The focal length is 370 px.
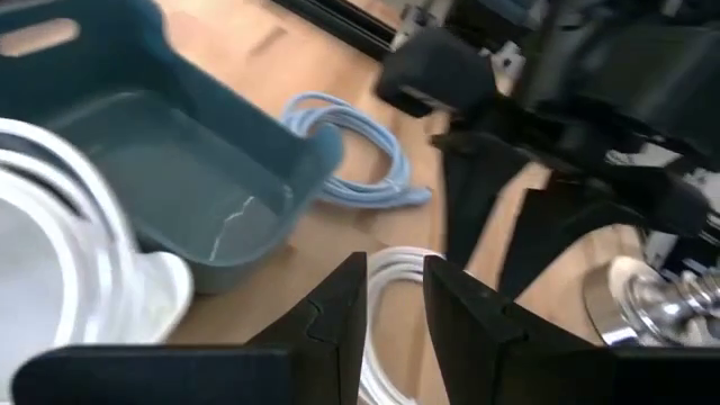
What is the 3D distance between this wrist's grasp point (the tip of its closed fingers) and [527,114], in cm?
11.7

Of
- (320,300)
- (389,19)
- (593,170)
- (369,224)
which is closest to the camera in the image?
(320,300)

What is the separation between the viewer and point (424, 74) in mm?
149

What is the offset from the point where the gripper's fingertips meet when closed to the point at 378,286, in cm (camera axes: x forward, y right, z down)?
(17.9, 0.2, 4.4)

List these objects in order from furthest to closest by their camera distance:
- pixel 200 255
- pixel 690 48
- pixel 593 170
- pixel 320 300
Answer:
pixel 200 255 → pixel 593 170 → pixel 690 48 → pixel 320 300

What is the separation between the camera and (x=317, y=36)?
0.47 meters

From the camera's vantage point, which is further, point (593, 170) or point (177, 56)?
point (177, 56)

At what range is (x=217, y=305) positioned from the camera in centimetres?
24.3

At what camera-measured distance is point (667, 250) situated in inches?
19.73

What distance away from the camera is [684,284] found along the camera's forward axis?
357 mm

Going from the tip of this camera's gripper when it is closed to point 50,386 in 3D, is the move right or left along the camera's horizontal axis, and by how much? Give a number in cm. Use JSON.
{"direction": "left", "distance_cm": 4.2}

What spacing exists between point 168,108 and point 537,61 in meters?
0.28

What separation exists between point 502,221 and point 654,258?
0.852 ft

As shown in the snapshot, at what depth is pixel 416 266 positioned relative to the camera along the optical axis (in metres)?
0.31

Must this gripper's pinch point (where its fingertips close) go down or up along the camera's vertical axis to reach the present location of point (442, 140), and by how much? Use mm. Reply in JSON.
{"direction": "up", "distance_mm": 52}

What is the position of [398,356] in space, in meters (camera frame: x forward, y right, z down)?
(0.274, 0.027, 0.113)

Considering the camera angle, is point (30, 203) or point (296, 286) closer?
point (30, 203)

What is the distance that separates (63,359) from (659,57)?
18.5 centimetres

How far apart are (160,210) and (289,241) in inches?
3.74

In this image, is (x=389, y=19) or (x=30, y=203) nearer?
(x=30, y=203)

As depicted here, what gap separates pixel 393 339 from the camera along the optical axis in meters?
0.28

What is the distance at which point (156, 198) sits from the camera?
262 millimetres

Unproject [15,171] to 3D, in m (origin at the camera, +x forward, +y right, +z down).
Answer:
(0.157, -0.151, -0.015)

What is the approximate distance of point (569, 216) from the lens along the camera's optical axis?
190 millimetres

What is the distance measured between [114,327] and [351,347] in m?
0.13

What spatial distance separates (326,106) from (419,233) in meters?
0.17

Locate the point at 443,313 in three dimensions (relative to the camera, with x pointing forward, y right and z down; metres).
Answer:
(0.086, 0.019, 0.025)
